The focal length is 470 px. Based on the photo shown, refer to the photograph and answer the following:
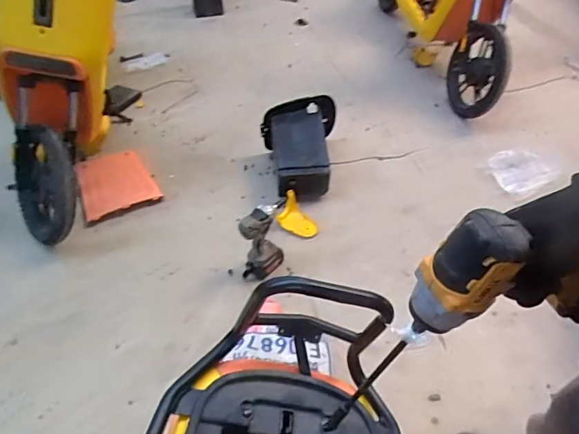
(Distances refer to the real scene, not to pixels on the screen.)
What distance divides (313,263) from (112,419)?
73.4 cm

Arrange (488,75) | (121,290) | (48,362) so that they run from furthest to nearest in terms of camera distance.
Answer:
1. (488,75)
2. (121,290)
3. (48,362)

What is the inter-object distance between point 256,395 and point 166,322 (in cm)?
84.9

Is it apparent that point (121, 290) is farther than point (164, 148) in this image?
No

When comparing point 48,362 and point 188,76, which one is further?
point 188,76

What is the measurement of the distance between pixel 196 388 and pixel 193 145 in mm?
1497

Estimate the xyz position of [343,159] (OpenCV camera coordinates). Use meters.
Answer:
(0.226, -0.239, 1.978)

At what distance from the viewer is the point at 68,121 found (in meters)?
1.577

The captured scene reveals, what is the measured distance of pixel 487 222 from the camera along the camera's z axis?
14.82 inches

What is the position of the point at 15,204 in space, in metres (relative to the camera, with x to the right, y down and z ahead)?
(-1.023, -0.045, 1.791)

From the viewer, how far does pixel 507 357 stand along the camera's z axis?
124.5cm

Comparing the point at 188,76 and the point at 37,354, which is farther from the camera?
the point at 188,76

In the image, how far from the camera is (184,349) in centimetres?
132.3

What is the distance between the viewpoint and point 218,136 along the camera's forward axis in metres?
2.005

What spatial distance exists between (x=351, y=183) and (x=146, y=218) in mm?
756

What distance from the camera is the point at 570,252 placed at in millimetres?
415

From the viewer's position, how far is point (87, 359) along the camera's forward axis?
1315 mm

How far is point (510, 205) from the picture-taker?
5.742 ft

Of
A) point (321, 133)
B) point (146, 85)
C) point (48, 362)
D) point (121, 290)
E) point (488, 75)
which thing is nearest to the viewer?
point (48, 362)

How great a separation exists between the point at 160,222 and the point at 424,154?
1.054 meters

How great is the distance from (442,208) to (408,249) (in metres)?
0.243

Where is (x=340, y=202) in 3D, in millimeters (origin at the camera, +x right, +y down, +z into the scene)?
(186, -51, 1717)

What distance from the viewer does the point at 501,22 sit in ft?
6.530
